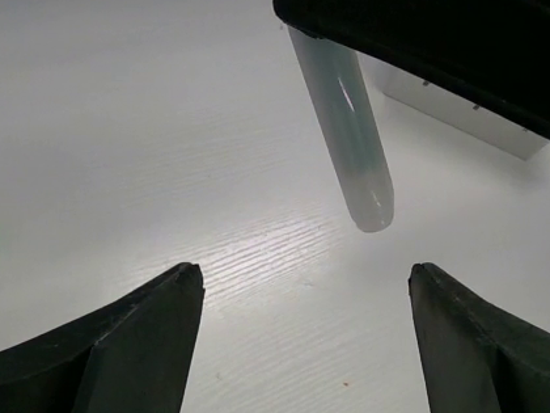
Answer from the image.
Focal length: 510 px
Estimate the camera's range to the surface at (x=293, y=89). Report lengths in m.
Answer: 0.528 metres.
Of the surface at (x=233, y=126) and the surface at (x=368, y=396), which lies nearer to the camera?
Answer: The surface at (x=368, y=396).
If I'm looking through this camera, how far away is the surface at (x=113, y=157), in m?
Answer: 0.437 metres.
